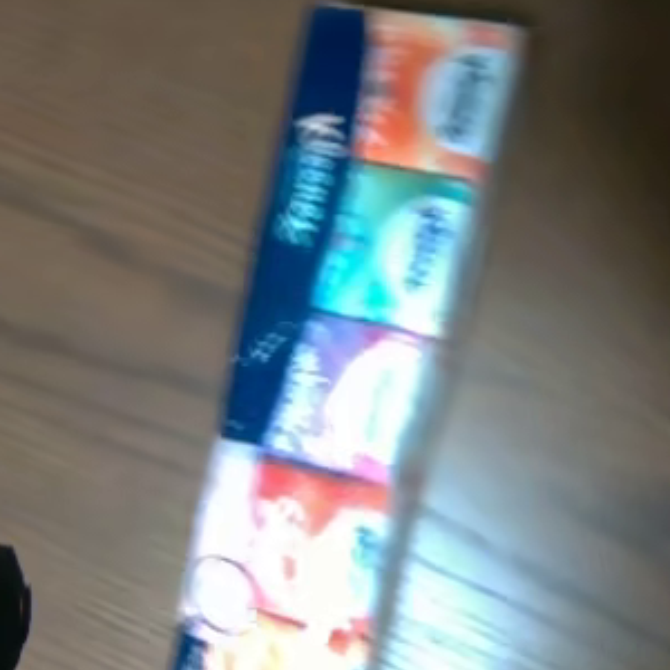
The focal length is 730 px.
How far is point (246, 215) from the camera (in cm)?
31.1
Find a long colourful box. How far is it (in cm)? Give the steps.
Position in the image: (367, 251)
Opposite edges: (235, 350), (427, 392)
Apparent size = sqrt((427 - 235)^2 + (392 - 350)^2) = 197 px
Actual size: about 6.9 cm
Distance from the camera = focal length * actual size / apparent size = 730 * 6.9 / 197 = 25.6 cm
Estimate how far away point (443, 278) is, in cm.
24.1
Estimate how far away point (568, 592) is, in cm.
29.6
